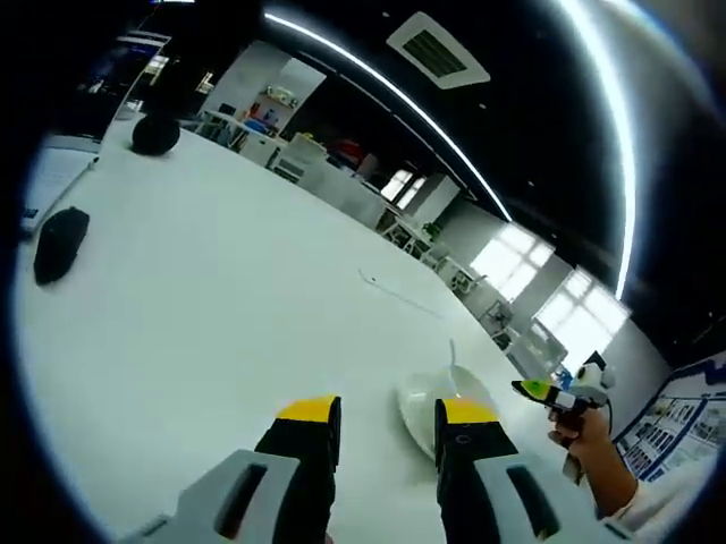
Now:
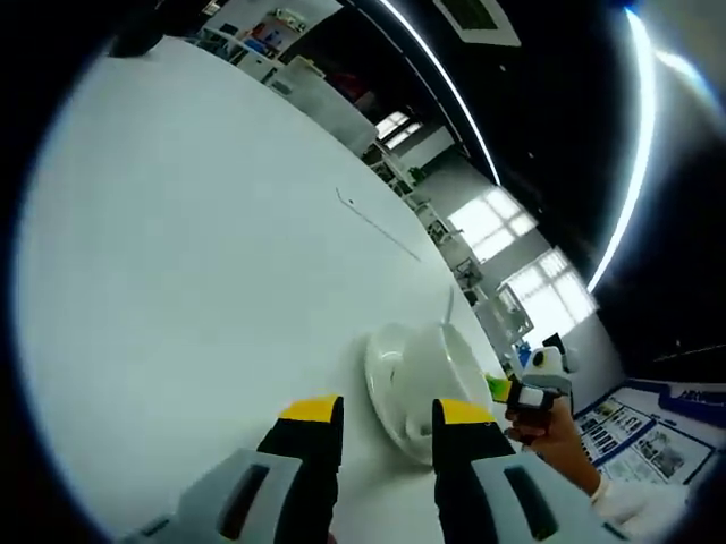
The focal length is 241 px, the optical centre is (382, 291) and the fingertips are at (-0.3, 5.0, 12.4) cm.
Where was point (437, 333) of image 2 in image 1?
[447, 375]
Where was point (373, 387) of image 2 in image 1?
[410, 425]
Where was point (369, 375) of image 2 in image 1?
[406, 418]
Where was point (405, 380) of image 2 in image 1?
[430, 414]
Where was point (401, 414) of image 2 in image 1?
[431, 439]
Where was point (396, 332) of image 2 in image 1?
[419, 380]
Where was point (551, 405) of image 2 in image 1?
[584, 410]
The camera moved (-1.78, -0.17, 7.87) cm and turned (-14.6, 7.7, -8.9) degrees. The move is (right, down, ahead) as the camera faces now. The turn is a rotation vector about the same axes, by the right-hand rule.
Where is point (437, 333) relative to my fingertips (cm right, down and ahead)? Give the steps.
Match in image 1: (447, 375)
Lens distortion: too large to triangulate
Depth by eye: about 16.9 cm
Right of the camera: about 4.0 cm
Down from the camera: about 3.1 cm
Offset = (right, down, depth) - fingertips = (4.0, 3.1, 16.9) - (-0.3, 5.0, 12.4) = (4.3, -1.9, 4.5) cm
Between the fingers? no
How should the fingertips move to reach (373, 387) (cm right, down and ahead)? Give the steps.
Match in image 1: (410, 425)
Lens distortion: too large to triangulate
Depth by eye: about 17.0 cm
Right of the camera: about -0.6 cm
Down from the camera: about 7.2 cm
Offset = (right, down, depth) - fingertips = (-0.6, 7.2, 17.0) - (-0.3, 5.0, 12.4) = (-0.3, 2.2, 4.6) cm
Between the fingers? no
